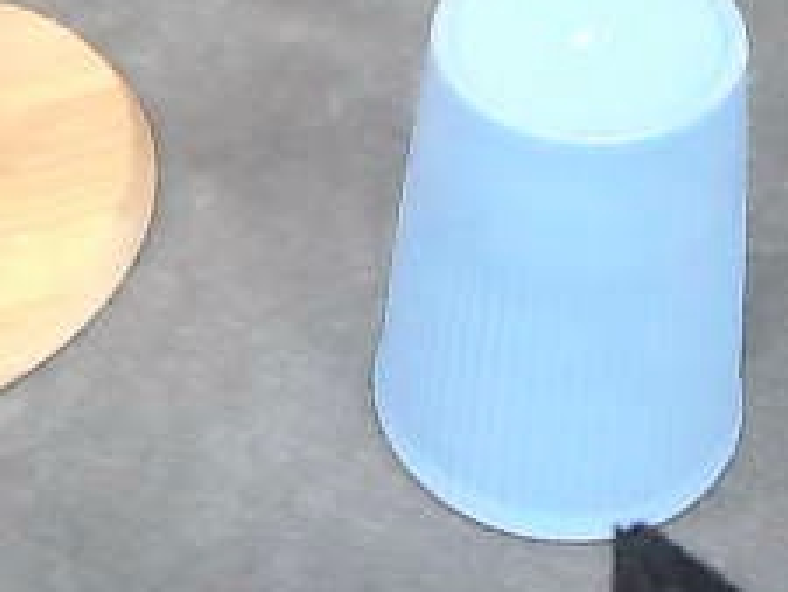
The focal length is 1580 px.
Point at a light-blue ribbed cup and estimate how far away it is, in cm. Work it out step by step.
Pixel: (558, 348)
Edge pixels: (397, 233), (743, 242)
Size in pixels = √((743 - 397)² + (242 - 233)²) = 346 px
Real size ≈ 6.7 cm
Distance from the camera = focal length · real size / size in pixels = 1580 · 6.7 / 346 = 30.6 cm
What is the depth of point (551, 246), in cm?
28.5
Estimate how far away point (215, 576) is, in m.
0.338
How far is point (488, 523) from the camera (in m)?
0.340
